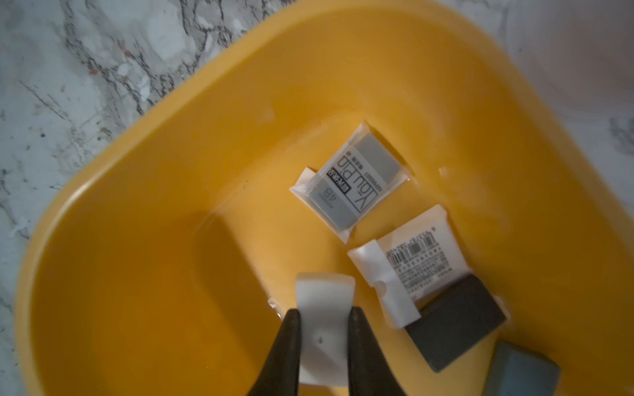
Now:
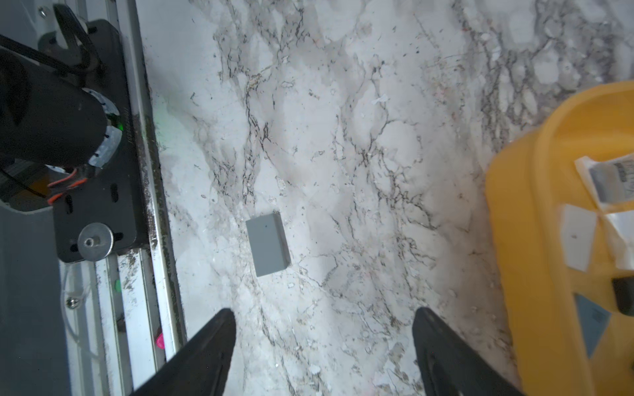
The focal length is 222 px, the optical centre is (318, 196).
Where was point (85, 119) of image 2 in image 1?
moved
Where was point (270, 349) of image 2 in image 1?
out of view
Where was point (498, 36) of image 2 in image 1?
[140, 60]
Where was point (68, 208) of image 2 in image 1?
moved
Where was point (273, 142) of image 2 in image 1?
out of view
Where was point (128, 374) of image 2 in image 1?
out of view
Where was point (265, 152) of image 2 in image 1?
out of view
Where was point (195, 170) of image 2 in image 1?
out of view
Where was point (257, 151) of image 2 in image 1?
out of view
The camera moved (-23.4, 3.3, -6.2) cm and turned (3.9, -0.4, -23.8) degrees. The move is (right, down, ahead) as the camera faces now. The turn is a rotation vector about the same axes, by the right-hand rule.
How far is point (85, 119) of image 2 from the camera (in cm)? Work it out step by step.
Same point in image 1: it moved, so can't triangulate
Depth by eye ≈ 16.7 cm
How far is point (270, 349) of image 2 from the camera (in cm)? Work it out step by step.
Same point in image 1: out of view, so can't triangulate
Depth by eye ≈ 18.3 cm
